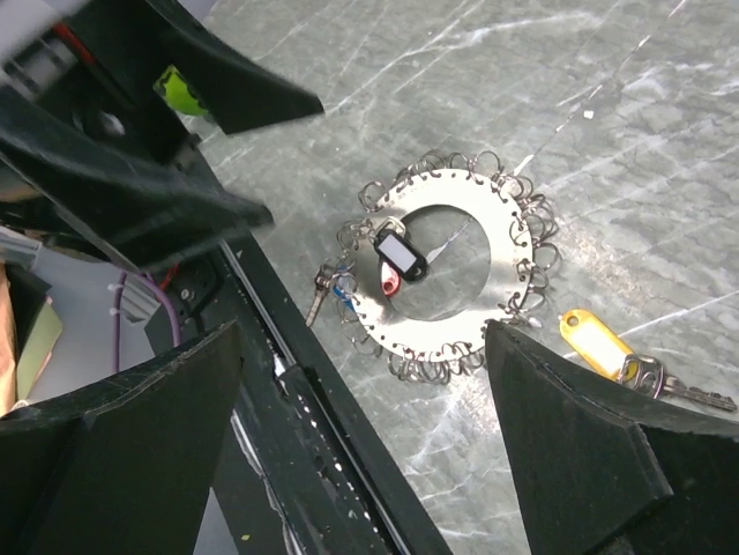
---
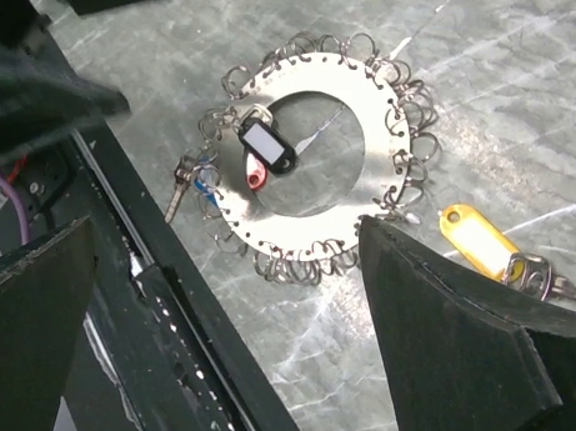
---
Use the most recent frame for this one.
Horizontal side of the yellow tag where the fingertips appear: left
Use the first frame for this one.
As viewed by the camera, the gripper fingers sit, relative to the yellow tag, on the left.
